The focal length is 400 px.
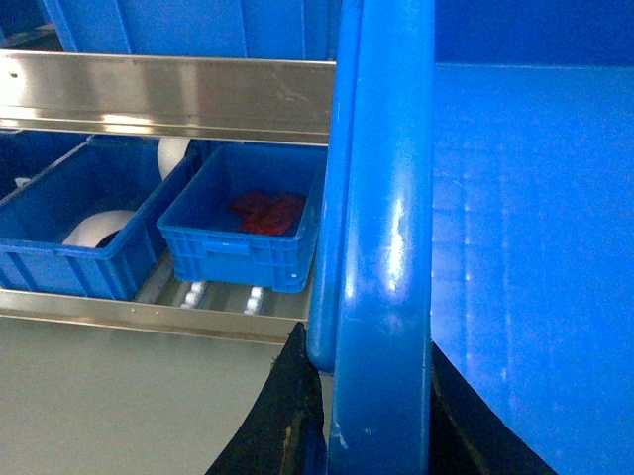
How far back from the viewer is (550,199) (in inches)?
9.42

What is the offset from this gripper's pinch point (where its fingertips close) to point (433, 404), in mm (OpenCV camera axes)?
(12, 8, -23)

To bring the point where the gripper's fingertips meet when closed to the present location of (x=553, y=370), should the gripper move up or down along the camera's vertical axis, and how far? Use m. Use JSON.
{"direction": "down", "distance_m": 0.043}

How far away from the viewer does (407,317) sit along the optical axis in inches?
2.63

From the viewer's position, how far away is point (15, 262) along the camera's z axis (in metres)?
0.82

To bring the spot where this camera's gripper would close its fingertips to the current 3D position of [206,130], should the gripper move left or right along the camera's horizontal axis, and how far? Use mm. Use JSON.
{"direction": "left", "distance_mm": 167}

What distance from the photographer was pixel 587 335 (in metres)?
0.22

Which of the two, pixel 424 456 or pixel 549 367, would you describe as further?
pixel 549 367

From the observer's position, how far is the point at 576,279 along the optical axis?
0.23 metres

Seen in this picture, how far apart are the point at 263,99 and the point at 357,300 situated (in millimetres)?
466

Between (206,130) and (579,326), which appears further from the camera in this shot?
(206,130)

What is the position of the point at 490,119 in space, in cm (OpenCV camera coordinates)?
(10.5, -8.2, 25.4)

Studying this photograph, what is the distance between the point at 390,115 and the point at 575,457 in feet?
0.69

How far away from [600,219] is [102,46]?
21.41 inches

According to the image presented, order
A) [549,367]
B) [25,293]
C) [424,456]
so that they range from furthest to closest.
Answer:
[25,293], [549,367], [424,456]

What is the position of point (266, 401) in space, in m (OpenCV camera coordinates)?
(-0.011, 0.028, 0.071)

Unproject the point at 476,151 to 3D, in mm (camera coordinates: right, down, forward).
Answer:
(94, -60, 248)

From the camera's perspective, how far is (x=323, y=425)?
75 millimetres

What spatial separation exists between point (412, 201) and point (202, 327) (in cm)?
86.6

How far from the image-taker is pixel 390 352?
0.07 m

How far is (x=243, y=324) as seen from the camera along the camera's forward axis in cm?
86.6

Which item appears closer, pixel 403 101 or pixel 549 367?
pixel 403 101

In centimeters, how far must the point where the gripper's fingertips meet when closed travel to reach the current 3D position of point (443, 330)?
13.0

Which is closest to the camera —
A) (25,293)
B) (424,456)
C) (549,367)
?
(424,456)

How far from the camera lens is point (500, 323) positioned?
0.719ft

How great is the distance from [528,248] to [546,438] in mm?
101

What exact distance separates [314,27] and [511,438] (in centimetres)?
46.0
